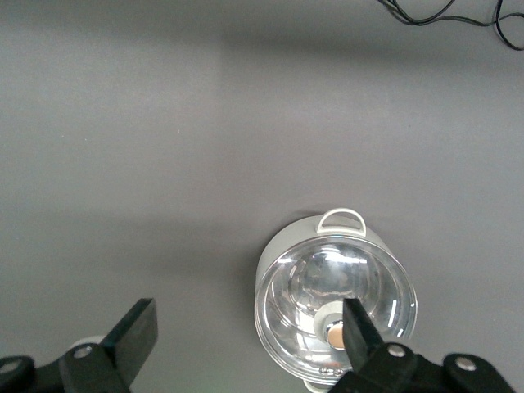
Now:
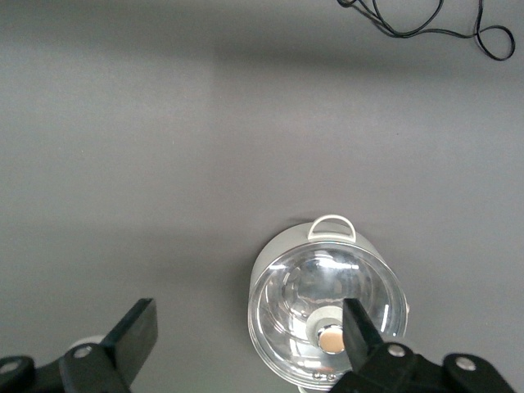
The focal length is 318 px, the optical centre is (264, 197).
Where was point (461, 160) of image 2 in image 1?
[474, 154]
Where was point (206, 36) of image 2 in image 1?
[214, 21]
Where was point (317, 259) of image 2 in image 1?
[324, 253]
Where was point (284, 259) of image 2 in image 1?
[292, 252]
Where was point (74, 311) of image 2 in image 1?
[77, 302]
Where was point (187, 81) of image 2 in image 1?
[193, 68]
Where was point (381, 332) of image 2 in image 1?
[388, 328]
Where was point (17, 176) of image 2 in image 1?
[19, 164]
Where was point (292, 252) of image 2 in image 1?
[301, 246]
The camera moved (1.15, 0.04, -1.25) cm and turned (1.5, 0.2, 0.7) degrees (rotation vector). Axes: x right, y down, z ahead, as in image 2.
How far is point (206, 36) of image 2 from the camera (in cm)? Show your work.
In image 1: (214, 21)
Lens distortion: small
Corrected for the turn = (214, 21) rotated by (-1.5, -0.2, -0.7) degrees = (211, 32)
Disparity in x = 211 − 206 = 5 px, too small to triangulate
Depth by eye ≈ 54.9 cm
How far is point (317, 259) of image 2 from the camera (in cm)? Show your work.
In image 1: (324, 253)
Lens distortion: small
Corrected for the turn = (324, 253) rotated by (-1.5, -0.2, -0.7) degrees = (324, 261)
Disparity in x = 324 − 317 = 7 px, too small to triangulate
Depth by eye ≈ 56.7 cm
